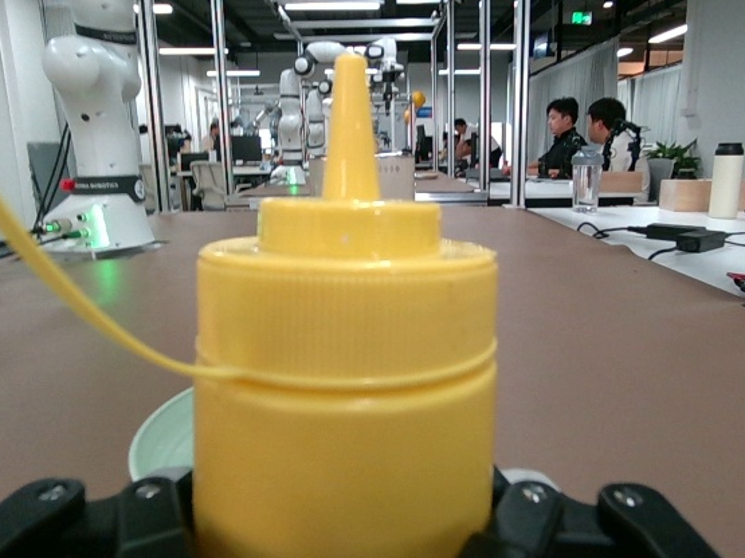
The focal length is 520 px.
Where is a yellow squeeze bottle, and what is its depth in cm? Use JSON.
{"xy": [344, 458], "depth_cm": 8.5}
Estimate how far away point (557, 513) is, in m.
0.104
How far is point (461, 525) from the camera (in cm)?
9.4
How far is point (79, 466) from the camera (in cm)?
31.3
